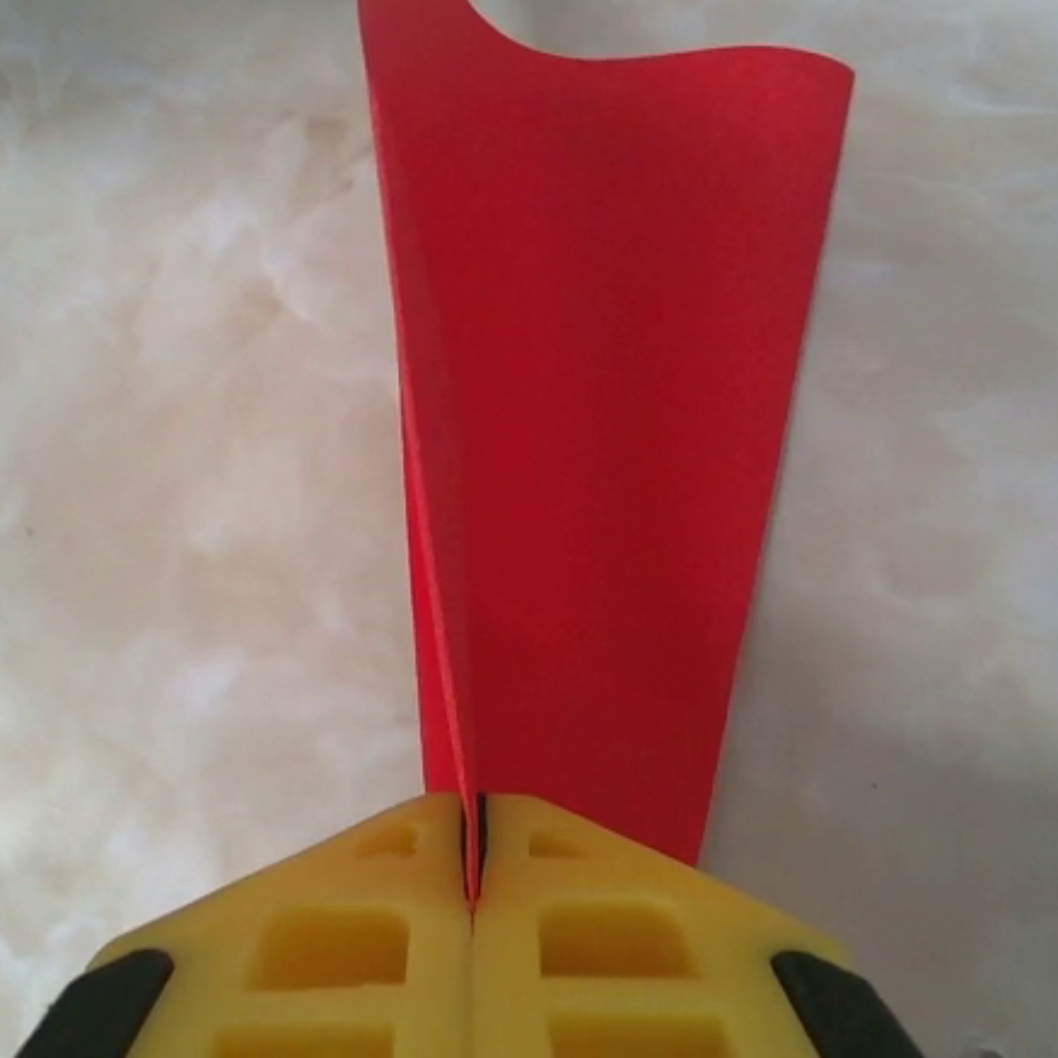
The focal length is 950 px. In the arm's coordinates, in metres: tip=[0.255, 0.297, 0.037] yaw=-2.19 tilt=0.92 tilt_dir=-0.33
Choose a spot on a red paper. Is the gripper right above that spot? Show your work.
Red paper: at (607, 223)
Going straight down, the gripper lands at: (554, 859)
Error right in the image ≈ 0.014 m
Error up in the image ≈ 0.089 m
Image right, in the arm's axes = (cos(yaw), sin(yaw)) = (cos(-2.19), sin(-2.19)) = (-0.580, -0.814)
Image up, in the arm's axes = (-sin(yaw), cos(yaw)) = (0.814, -0.580)
Move = error right × image right + error up × image up = 0.014 × (-0.580, -0.814) + 0.089 × (0.814, -0.580) = (0.064, -0.063) m
Goal = tip + move = (0.255, 0.297) + (0.064, -0.063) = (0.319, 0.234) m
Distance to move = √(0.064² + (-0.063)²) = 0.090 m
Lined up (within 0.02 m)? 0.090 ≥ 0.02, so no
